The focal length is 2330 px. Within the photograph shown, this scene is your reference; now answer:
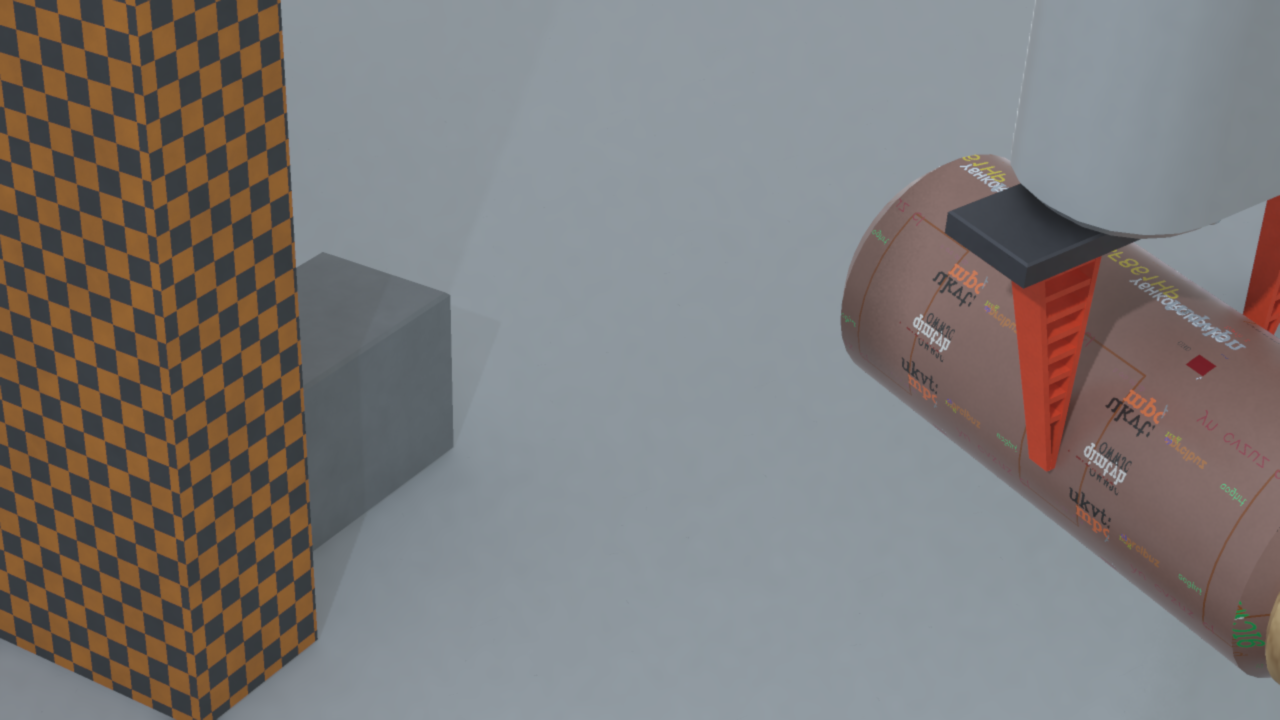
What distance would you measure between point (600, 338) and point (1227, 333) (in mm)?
2403

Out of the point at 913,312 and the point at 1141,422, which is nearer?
the point at 1141,422

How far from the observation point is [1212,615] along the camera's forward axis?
48.3 cm

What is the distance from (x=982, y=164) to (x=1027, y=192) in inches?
3.36

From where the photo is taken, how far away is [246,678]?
2252mm

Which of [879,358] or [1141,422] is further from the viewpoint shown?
[879,358]

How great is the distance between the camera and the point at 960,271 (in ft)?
1.740

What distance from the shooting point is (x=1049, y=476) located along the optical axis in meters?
0.512

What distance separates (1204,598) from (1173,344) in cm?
5.5

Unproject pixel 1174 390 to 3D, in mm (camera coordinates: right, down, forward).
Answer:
(113, 6, 491)

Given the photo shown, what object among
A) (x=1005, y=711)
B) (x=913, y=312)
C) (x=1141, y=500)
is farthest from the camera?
(x=1005, y=711)

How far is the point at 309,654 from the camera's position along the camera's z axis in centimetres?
232.6

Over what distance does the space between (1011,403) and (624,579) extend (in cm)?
194.9

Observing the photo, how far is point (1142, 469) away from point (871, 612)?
1.938 metres

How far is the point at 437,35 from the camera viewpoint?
375.0 centimetres

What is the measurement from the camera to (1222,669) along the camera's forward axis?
92.03 inches

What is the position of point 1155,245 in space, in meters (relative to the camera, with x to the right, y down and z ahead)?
(0.698, -0.155, 3.155)

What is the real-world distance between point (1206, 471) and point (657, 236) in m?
2.673

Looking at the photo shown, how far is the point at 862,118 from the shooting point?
137.84 inches

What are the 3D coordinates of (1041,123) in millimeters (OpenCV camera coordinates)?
(78, -46, 454)

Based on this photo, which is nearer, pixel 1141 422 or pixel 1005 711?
pixel 1141 422

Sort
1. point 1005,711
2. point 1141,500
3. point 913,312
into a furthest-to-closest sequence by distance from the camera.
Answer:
point 1005,711
point 913,312
point 1141,500

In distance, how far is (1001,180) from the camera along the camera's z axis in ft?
1.794
